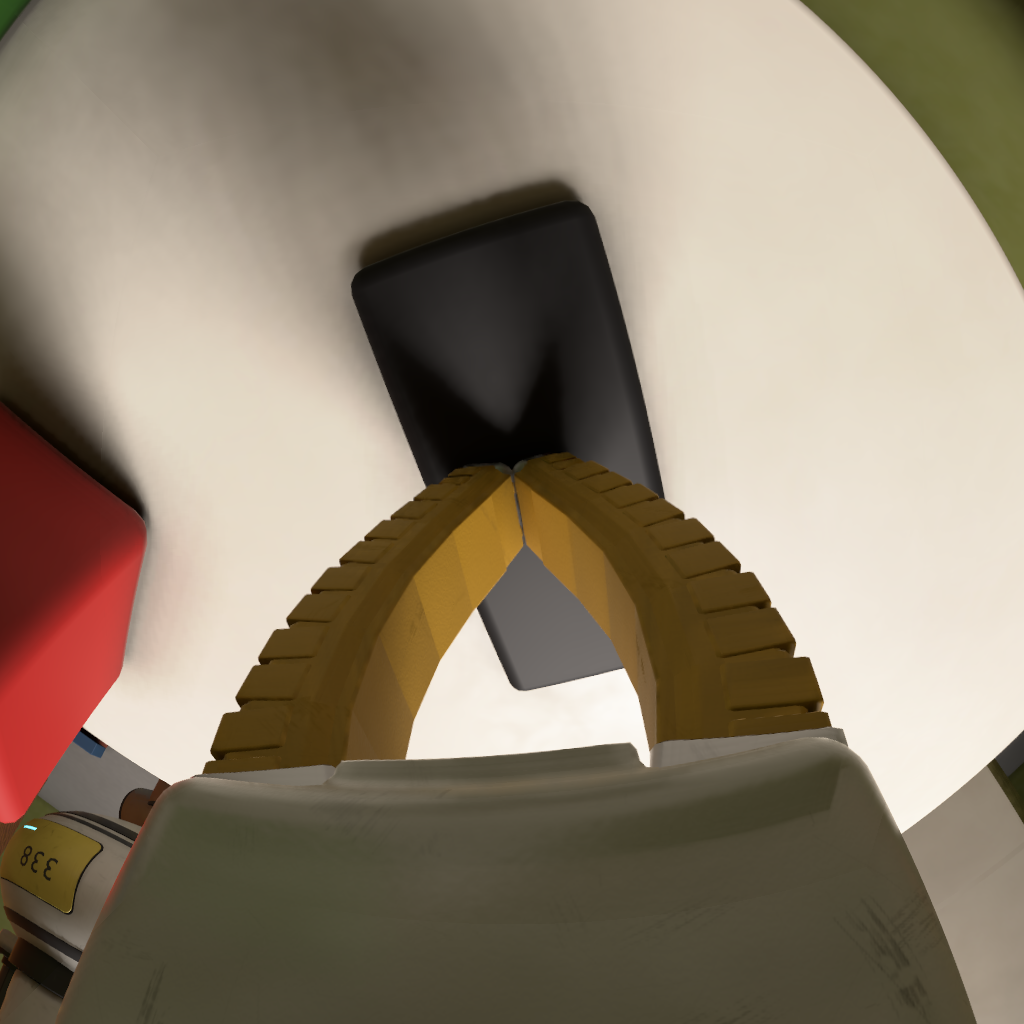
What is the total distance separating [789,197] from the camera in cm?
14.0

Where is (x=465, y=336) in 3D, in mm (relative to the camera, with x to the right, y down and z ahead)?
(-14, -53, 152)

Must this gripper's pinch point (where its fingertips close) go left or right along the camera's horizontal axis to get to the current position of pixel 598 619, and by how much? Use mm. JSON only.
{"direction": "right", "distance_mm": 19}

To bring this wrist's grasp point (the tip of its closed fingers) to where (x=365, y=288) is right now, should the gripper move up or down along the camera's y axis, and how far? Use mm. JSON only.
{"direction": "up", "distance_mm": 64}

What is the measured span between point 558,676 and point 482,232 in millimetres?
169

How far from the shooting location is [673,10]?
112 millimetres

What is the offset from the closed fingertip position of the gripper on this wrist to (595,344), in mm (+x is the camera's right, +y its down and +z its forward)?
(23, -47, -16)

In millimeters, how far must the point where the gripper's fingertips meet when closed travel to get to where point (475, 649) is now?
87

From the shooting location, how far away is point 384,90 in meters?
0.128

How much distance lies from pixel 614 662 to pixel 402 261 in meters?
0.169

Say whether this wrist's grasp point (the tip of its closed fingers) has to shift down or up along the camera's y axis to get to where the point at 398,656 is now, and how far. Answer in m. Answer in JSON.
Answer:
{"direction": "down", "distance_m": 0.033}

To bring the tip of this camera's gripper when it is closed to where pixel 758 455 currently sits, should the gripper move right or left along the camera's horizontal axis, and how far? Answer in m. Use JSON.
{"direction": "right", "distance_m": 0.091}

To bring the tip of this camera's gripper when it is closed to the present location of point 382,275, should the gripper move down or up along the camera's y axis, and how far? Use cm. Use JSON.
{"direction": "up", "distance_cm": 6.8}

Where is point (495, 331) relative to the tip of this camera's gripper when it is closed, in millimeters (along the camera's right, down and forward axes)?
(-7, -51, -17)

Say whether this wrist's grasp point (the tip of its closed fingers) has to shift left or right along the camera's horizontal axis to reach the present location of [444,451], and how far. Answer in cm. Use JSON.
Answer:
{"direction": "left", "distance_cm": 2.4}

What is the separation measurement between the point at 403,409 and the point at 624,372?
0.071m

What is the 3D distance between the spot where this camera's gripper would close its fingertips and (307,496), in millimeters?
85

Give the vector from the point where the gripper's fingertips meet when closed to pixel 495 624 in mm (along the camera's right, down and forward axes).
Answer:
(-9, 47, 31)

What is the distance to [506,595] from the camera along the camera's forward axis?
19.3cm

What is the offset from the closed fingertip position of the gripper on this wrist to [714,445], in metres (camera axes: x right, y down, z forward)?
(0.072, -0.021, 0.013)
